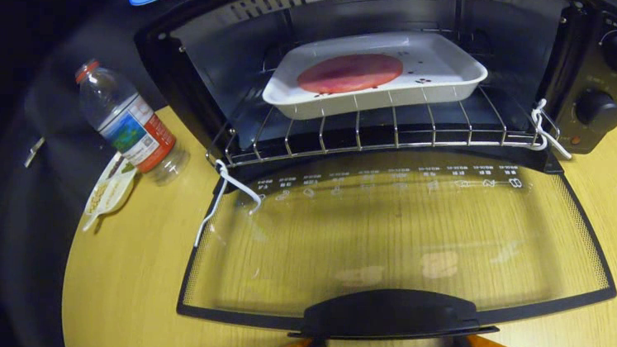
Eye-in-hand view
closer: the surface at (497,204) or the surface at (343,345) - The surface at (343,345).
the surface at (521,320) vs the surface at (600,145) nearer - The surface at (521,320).
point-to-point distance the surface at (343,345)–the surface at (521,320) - 112mm.
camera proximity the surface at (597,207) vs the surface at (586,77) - The surface at (586,77).
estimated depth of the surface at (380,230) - 159mm.
